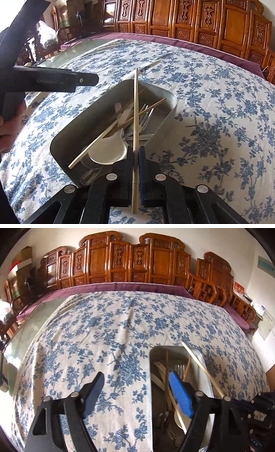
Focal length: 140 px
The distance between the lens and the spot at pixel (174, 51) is 0.53 meters.
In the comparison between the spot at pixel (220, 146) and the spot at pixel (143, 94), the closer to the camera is the spot at pixel (220, 146).
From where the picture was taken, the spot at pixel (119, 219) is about 0.14 meters away.
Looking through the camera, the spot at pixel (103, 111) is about 0.25 meters away.
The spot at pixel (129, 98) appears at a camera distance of 0.29 meters.
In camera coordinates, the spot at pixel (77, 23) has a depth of 1.39 meters.
